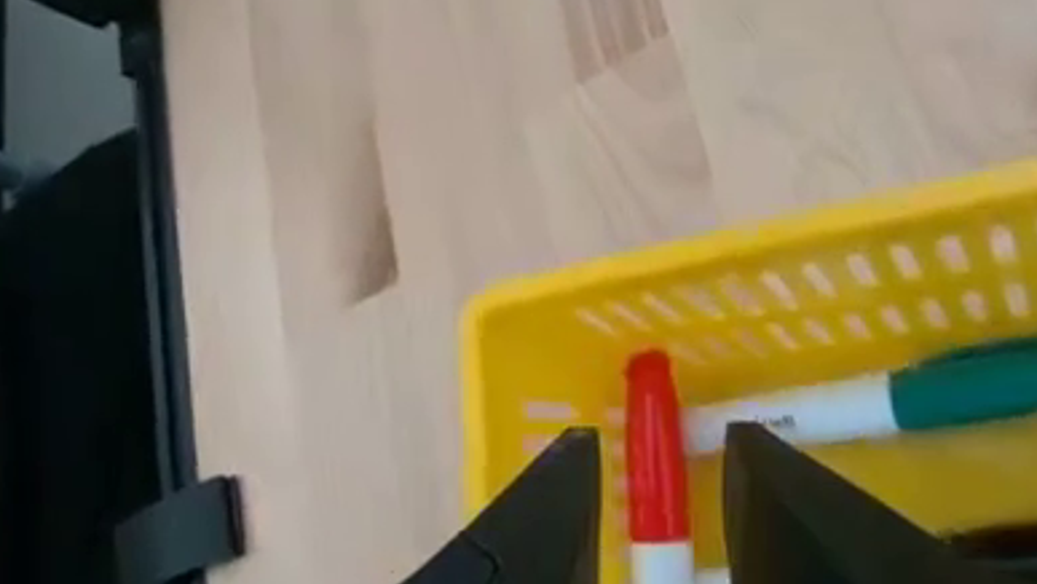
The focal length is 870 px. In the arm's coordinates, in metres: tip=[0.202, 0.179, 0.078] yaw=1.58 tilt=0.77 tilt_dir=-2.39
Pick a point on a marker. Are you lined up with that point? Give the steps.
Marker: at (663, 569)
Where the gripper would land if it went straight down: (839, 461)
Gap right in the picture ~ -0.023 m
Gap up in the picture ~ -0.020 m
Picture right, in the arm's axes = (cos(yaw), sin(yaw)) = (cos(1.58), sin(1.58)) = (-0.009, 1.000)
Picture up, in the arm's axes = (-sin(yaw), cos(yaw)) = (-1.000, -0.009)
Move = gap right * picture right + gap up * picture up = -0.023 * (-0.009, 1.000) + (-0.020) * (-1.000, -0.009) = (0.020, -0.023) m
Goal = tip + move = (0.202, 0.179) + (0.020, -0.023) = (0.222, 0.156) m
Length of the move = sqrt(0.020**2 + (-0.023)**2) = 0.030 m
Lined up (within 0.02 m)? 0.030 >= 0.02, so no
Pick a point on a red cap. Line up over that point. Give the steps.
Red cap: at (657, 494)
Where the gripper would land if it went straight down: (839, 461)
Gap right in the picture ~ -0.024 m
Gap up in the picture ~ -0.007 m
Picture right, in the arm's axes = (cos(yaw), sin(yaw)) = (cos(1.58), sin(1.58)) = (-0.009, 1.000)
Picture up, in the arm's axes = (-sin(yaw), cos(yaw)) = (-1.000, -0.009)
Move = gap right * picture right + gap up * picture up = -0.024 * (-0.009, 1.000) + (-0.007) * (-1.000, -0.009) = (0.007, -0.024) m
Goal = tip + move = (0.202, 0.179) + (0.007, -0.024) = (0.209, 0.155) m
Length of the move = sqrt(0.007**2 + (-0.024)**2) = 0.025 m
Lined up before the move (within 0.02 m)? 0.025 >= 0.02, so no
